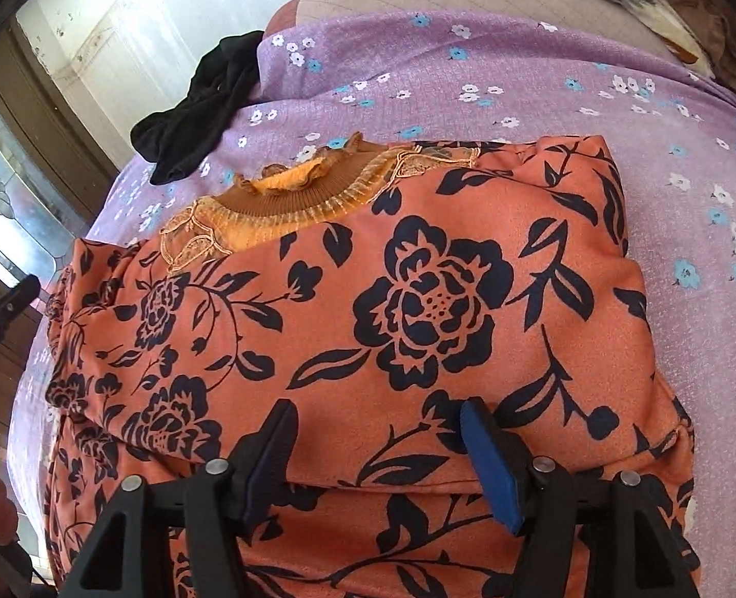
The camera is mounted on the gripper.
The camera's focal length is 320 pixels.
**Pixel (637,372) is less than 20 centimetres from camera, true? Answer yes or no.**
Yes

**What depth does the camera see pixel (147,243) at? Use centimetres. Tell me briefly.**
From where the picture was taken, pixel (147,243) is about 26.2 centimetres away.

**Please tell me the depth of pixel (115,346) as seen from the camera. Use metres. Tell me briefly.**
Pixel (115,346) sits 0.197 metres from the camera.

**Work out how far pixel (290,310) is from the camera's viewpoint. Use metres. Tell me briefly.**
The camera sees pixel (290,310) at a depth of 0.159 metres.

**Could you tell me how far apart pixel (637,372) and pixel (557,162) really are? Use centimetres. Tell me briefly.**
distance from pixel (637,372) to pixel (557,162) is roughly 11.6 centimetres

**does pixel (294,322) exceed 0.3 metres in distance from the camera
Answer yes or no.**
No

